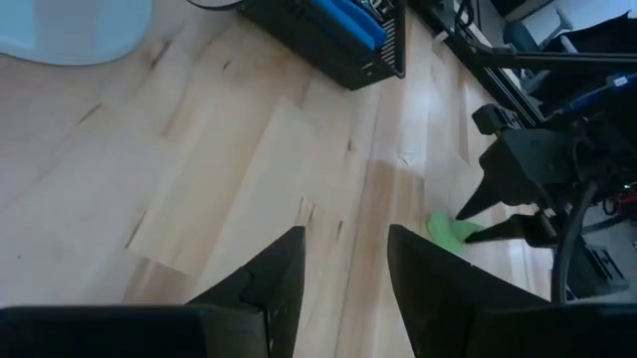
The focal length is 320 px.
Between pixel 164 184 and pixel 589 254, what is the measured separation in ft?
0.972

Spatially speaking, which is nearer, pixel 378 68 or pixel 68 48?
pixel 68 48

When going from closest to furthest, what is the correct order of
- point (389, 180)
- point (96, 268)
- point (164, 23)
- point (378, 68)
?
point (96, 268)
point (164, 23)
point (378, 68)
point (389, 180)

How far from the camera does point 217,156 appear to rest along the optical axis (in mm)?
199

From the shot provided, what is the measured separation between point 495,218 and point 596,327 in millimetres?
431

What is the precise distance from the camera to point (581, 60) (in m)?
0.491

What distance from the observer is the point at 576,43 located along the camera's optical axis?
2.155 metres

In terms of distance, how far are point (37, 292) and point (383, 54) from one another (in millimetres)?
290

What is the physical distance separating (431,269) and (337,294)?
6.27 inches

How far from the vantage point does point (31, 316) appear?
3.4 centimetres

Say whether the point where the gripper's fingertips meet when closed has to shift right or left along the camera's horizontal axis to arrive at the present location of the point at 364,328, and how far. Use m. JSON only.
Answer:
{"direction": "right", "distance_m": 0.021}

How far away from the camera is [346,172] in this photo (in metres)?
0.269

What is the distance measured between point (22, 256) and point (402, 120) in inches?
12.66

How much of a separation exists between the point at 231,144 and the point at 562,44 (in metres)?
2.730

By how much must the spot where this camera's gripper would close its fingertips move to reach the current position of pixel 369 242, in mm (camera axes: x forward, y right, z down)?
(149, 29, 29)

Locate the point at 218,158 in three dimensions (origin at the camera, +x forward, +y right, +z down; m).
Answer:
(0.199, -0.063, -0.015)

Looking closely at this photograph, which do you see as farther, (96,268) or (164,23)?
(164,23)

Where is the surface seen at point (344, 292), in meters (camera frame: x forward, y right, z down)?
(0.226, 0.017, 0.078)

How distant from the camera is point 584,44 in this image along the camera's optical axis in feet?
6.986

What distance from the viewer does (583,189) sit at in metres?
0.238

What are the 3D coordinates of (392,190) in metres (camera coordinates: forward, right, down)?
(0.301, 0.067, 0.008)

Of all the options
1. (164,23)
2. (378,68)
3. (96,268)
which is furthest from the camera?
(378,68)

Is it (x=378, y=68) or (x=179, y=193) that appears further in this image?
(x=378, y=68)

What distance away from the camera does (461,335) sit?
0.205 ft

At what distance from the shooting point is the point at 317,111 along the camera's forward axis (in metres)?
0.270

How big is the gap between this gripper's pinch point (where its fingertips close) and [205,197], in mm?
109

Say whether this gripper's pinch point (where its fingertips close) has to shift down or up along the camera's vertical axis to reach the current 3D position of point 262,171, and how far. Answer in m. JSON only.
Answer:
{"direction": "up", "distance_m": 0.026}
